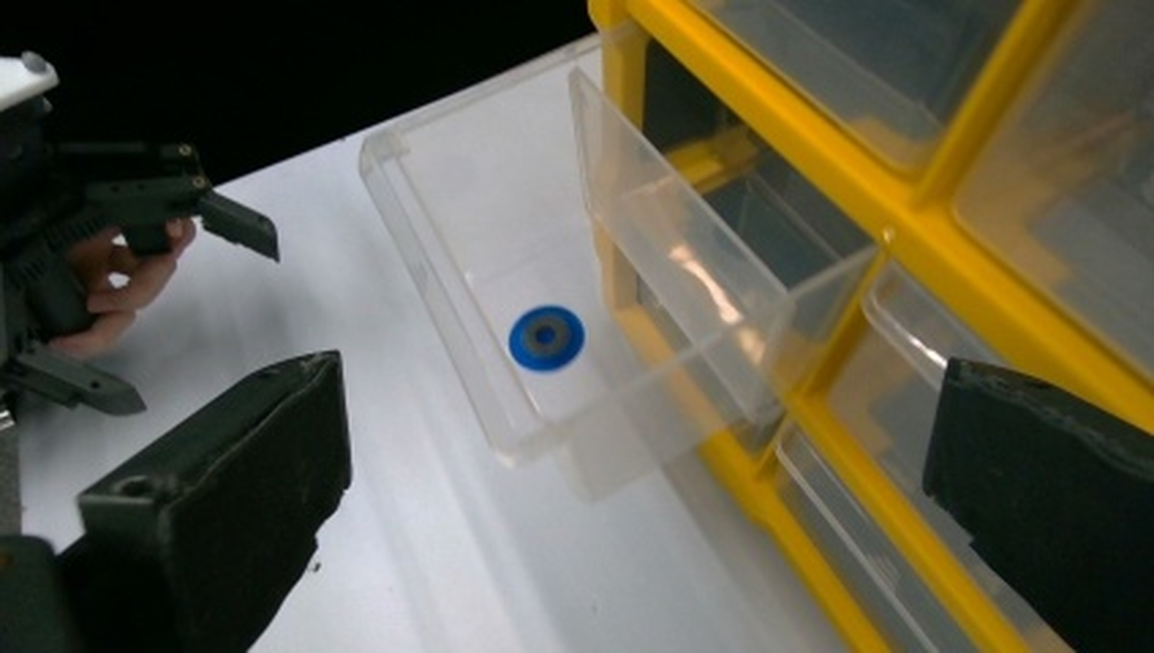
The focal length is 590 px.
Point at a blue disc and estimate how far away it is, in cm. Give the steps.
Position in the image: (545, 336)
Opposite edges: (533, 312), (560, 365)
Span in the image = sqrt((560 - 533)^2 + (365 - 312)^2) = 59 px
Physical span: about 2.4 cm
Depth = focal length * physical span / span in the image = 590 * 2.4 / 59 = 24.0 cm
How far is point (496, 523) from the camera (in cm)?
31.5
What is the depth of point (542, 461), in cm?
33.1
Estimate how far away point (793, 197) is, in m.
0.25
